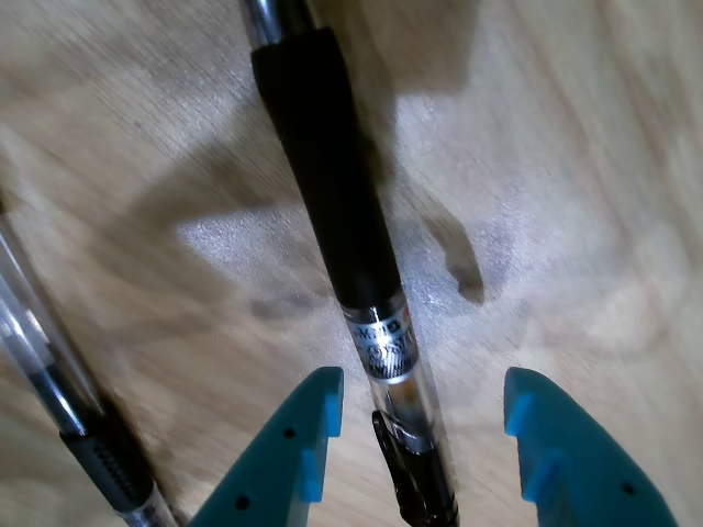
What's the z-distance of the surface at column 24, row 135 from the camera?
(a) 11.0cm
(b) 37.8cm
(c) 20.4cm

(a) 11.0cm

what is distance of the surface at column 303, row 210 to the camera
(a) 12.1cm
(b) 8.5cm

(a) 12.1cm

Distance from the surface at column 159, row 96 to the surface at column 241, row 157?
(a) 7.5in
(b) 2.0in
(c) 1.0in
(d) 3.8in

(c) 1.0in

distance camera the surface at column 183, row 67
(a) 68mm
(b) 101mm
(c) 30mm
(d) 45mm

(b) 101mm

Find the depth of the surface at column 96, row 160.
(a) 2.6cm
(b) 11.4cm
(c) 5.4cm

(b) 11.4cm

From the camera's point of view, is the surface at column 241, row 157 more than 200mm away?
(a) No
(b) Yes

(a) No

